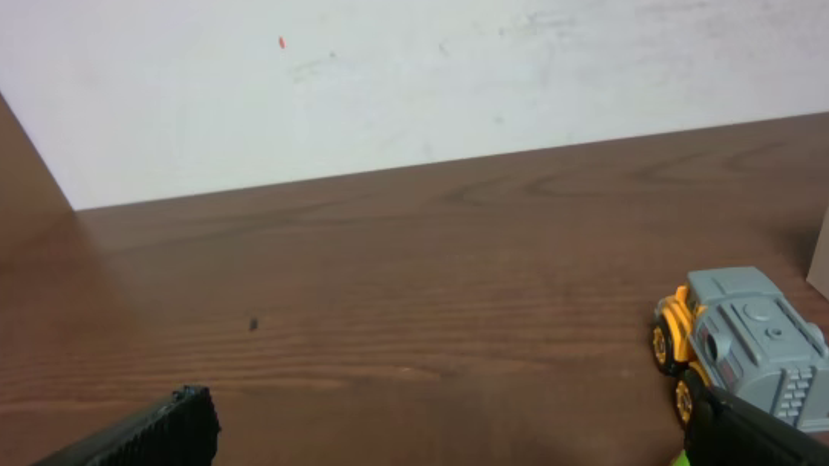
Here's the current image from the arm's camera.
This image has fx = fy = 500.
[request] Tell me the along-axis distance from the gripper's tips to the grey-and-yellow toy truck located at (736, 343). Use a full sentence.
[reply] In the pointing direction, the distance still to close between the jaws and the grey-and-yellow toy truck located at (736, 343) is 11.2 cm.
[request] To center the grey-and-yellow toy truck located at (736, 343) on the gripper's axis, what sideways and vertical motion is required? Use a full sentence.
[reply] The sideways and vertical offset from the gripper's axis to the grey-and-yellow toy truck located at (736, 343) is 13.5 cm right and 7.1 cm down.
